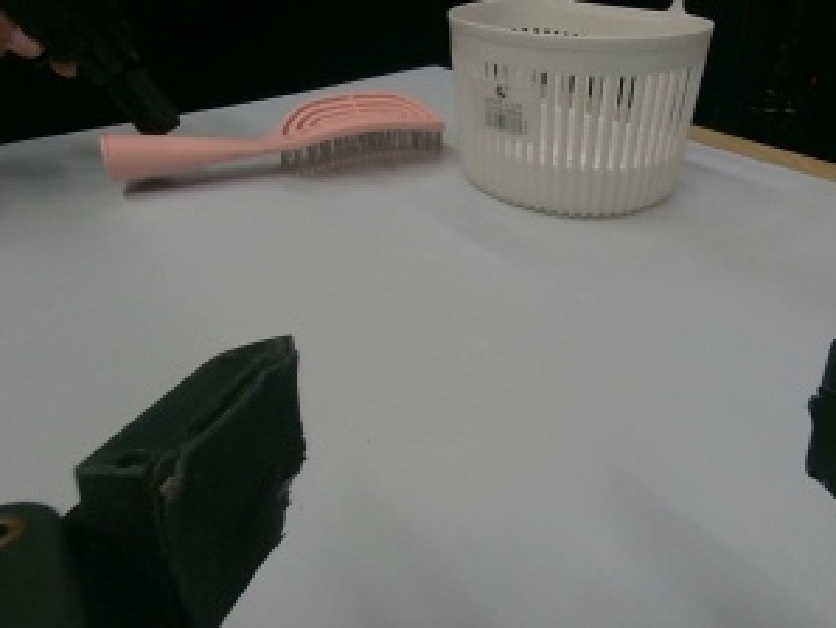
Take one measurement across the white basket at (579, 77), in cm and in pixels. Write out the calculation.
Actual span ≈ 13.6 cm
Edge pixels: (458, 107), (691, 107)
Apparent span = 691 - 458 = 233 px
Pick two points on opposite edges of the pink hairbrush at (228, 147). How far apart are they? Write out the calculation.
Actual span ≈ 21.8 cm
Edge pixels: (107, 166), (440, 116)
Apparent span = sqrt((440 - 107)^2 + (166 - 116)^2) = 337 px
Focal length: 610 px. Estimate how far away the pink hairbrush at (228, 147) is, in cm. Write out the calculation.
Distance from the camera = focal length * actual span / apparent span = 610 * 21.8 / 337 = 39.5 cm
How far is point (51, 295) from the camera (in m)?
0.30
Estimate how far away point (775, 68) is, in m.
1.84
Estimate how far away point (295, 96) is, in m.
0.58
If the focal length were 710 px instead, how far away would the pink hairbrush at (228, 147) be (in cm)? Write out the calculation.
Distance from the camera = focal length * actual span / apparent span = 710 * 21.8 / 337 = 45.9 cm
